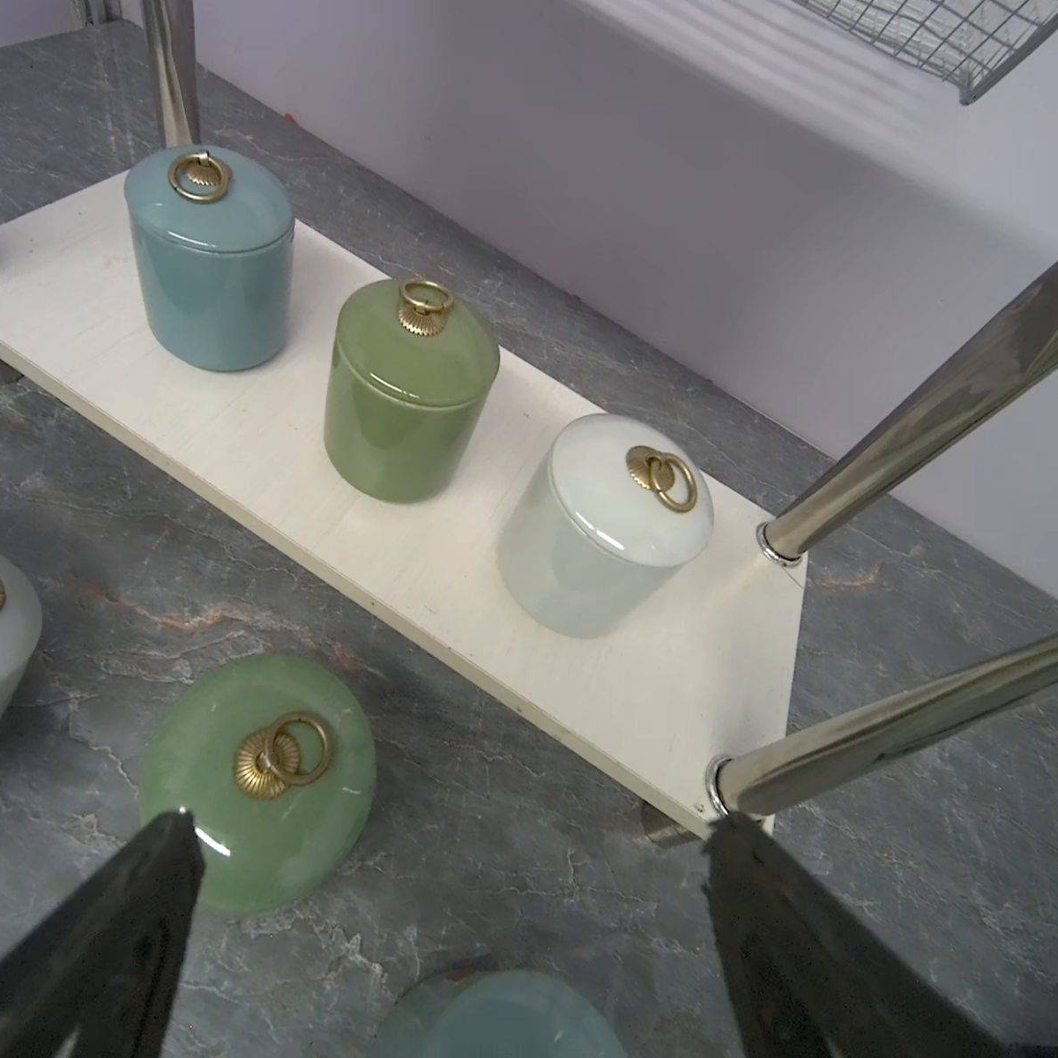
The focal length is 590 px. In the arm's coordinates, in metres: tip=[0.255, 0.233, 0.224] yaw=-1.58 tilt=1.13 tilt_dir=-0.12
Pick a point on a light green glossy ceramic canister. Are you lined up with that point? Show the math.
Light green glossy ceramic canister: at (258, 777)
Spot straight below the gripper: (329, 946)
Gap right in the image ≈ -0.037 m
Gap up in the image ≈ 0.037 m
Image right, in the arm's axes = (cos(yaw), sin(yaw)) = (cos(-1.58), sin(-1.58)) = (-0.009, -1.000)
Image up, in the arm's axes = (-sin(yaw), cos(yaw)) = (1.000, -0.009)
Move = gap right × image right + gap up × image up = -0.037 × (-0.009, -1.000) + 0.037 × (1.000, -0.009) = (0.037, 0.037) m
Target = tip + move = (0.255, 0.233) + (0.037, 0.037) = (0.292, 0.270) m
Length of the move = √(0.037² + 0.037²) = 0.052 m
Lined up (within 0.02 m)? 0.052 ≥ 0.02, so no
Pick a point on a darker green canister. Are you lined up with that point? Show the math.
Darker green canister: at (410, 404)
Spot straight below the gripper: (329, 946)
Gap right in the image ≈ -0.002 m
Gap up in the image ≈ 0.169 m
Image right, in the arm's axes = (cos(yaw), sin(yaw)) = (cos(-1.58), sin(-1.58)) = (-0.009, -1.000)
Image up, in the arm's axes = (-sin(yaw), cos(yaw)) = (1.000, -0.009)
Move = gap right × image right + gap up × image up = -0.002 × (-0.009, -1.000) + 0.169 × (1.000, -0.009) = (0.169, 0.000) m
Target = tip + move = (0.255, 0.233) + (0.169, 0.000) = (0.424, 0.233) m
Length of the move = √(0.169² + 0.000²) = 0.169 m
Lined up (within 0.02 m)? 0.169 ≥ 0.02, so no
